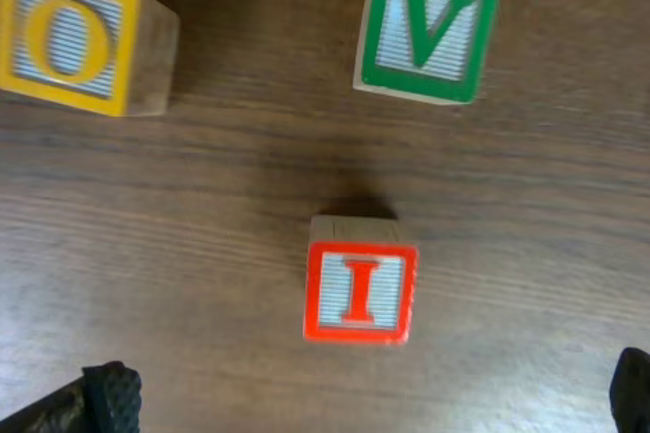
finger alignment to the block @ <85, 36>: 6.4 cm left and 6.6 cm up.
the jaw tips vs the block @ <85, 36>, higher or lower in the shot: Lower.
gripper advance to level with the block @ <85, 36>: 4.3 cm.
